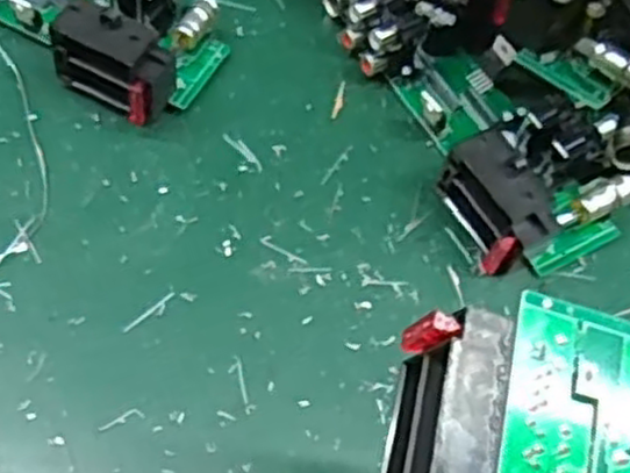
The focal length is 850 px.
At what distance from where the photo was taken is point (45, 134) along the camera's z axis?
0.301 meters

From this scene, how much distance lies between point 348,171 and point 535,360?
156mm

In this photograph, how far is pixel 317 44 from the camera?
0.344 meters

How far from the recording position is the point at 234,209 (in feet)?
0.985

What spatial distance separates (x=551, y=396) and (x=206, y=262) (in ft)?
0.479

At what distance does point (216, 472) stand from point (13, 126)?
0.478ft

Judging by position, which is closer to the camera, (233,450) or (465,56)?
(233,450)

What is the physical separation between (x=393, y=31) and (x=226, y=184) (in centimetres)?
8.4

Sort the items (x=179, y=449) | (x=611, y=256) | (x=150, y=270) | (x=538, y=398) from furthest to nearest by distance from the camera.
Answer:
(x=611, y=256), (x=150, y=270), (x=179, y=449), (x=538, y=398)

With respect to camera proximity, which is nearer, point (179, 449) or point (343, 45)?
point (179, 449)

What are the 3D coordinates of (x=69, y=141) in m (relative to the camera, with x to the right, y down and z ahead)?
(-0.090, -0.035, 0.302)

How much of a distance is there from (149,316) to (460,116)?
0.469ft

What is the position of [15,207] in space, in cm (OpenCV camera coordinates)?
(-10.4, -1.0, 28.5)

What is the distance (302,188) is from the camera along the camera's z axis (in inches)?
12.17

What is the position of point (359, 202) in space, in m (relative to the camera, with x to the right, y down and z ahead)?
(0.016, -0.012, 0.311)

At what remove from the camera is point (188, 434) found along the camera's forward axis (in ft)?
0.846

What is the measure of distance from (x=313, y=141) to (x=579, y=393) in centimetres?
17.0

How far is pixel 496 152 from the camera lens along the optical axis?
29.7cm

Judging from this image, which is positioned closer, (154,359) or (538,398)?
(538,398)

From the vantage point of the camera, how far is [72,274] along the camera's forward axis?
0.909 feet

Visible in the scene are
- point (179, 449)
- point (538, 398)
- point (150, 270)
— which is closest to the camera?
point (538, 398)

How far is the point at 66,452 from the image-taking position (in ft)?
0.818

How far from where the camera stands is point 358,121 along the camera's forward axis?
0.329m
